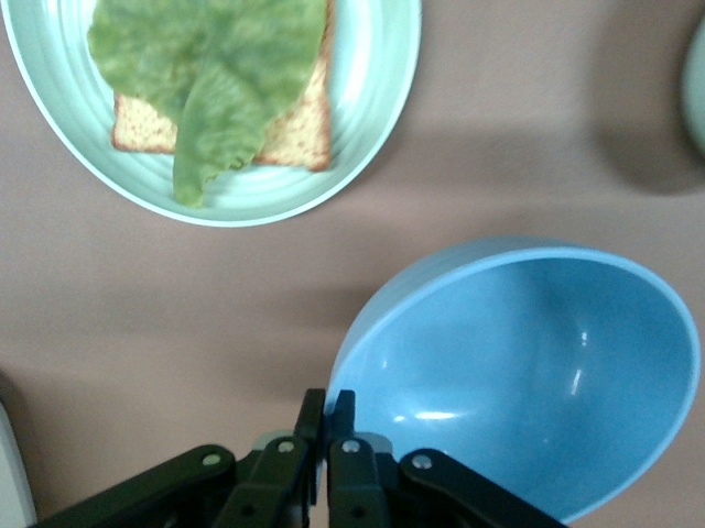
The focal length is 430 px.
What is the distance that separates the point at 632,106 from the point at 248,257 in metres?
0.24

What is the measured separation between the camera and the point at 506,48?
0.768ft

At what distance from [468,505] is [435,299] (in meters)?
0.10

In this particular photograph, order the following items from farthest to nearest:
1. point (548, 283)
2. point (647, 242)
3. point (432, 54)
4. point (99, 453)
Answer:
point (99, 453) → point (647, 242) → point (432, 54) → point (548, 283)

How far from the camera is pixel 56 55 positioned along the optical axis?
22.0cm

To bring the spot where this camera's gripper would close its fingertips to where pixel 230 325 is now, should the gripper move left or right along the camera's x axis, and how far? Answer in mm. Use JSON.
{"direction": "left", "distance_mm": 73}

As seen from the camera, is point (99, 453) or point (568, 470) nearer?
point (568, 470)

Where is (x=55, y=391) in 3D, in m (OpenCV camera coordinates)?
(-0.211, 0.086, 0.297)

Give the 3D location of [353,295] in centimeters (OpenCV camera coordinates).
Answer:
(-0.2, 1.7, 27.7)

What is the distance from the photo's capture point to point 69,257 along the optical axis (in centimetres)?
26.8

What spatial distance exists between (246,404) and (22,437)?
0.548ft

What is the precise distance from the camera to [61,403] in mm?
300

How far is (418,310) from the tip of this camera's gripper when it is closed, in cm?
6.0

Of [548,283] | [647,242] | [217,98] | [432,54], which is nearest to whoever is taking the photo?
[548,283]

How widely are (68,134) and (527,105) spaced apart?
251mm

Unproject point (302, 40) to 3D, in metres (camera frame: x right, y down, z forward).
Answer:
(-0.026, -0.110, 0.204)

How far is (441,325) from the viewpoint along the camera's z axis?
185mm

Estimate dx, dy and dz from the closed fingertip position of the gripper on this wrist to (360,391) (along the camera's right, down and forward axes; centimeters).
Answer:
(1.2, -1.1, 1.5)

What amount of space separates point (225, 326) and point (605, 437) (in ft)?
0.72

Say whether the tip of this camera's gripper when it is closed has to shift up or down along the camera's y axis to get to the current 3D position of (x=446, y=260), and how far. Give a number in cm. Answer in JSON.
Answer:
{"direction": "up", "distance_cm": 6.5}

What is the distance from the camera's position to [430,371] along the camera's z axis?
19.3 centimetres

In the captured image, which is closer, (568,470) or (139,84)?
(568,470)

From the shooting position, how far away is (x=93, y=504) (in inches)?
3.67

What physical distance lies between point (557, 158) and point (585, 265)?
0.12 m

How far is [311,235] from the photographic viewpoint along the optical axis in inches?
10.45

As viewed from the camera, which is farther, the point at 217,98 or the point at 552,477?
the point at 217,98

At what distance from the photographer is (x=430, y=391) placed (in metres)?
0.20
